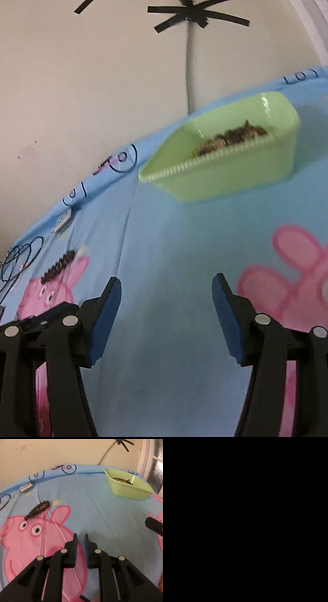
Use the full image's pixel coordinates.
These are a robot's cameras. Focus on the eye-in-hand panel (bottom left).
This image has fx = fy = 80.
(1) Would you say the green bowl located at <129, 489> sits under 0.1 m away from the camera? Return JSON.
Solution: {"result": false}
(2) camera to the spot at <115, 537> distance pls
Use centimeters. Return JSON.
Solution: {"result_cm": 13.2}
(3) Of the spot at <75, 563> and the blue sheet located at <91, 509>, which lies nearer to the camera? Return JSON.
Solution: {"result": "spot at <75, 563>"}
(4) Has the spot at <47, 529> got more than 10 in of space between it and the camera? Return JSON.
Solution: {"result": false}
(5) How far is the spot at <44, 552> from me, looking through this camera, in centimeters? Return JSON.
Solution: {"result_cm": 11.3}
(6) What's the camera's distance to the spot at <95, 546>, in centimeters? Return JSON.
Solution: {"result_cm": 9.4}
